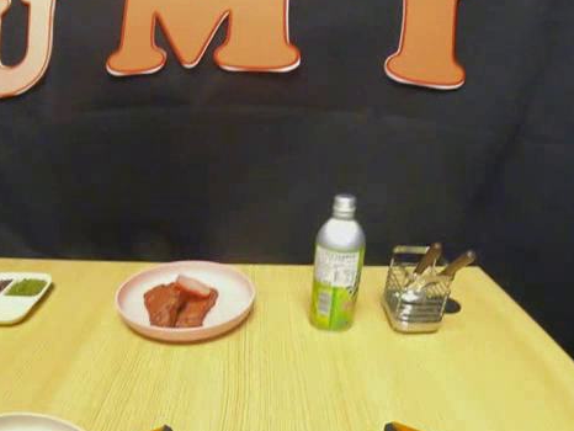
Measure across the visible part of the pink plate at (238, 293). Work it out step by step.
Actual size ~ 20.8 cm
Opposite edges: (116, 301), (253, 301)
Size in the image = 253 - 116 = 137 px
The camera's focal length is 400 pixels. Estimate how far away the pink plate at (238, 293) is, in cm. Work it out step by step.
Distance from the camera = focal length * actual size / size in the image = 400 * 20.8 / 137 = 60.7 cm
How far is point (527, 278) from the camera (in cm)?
80.1
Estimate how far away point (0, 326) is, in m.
0.49
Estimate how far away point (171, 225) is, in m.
0.82
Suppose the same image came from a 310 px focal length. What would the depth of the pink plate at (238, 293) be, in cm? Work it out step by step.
Distance from the camera = focal length * actual size / size in the image = 310 * 20.8 / 137 = 47.1 cm
